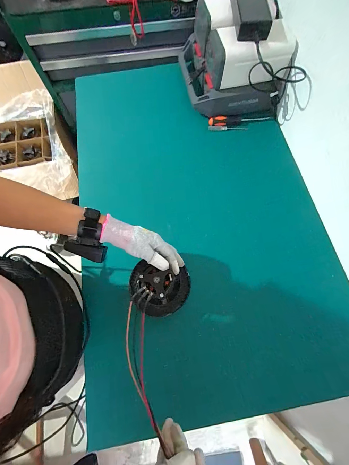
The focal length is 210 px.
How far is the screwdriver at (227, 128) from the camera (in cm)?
64.0
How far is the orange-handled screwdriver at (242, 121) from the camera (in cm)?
63.9
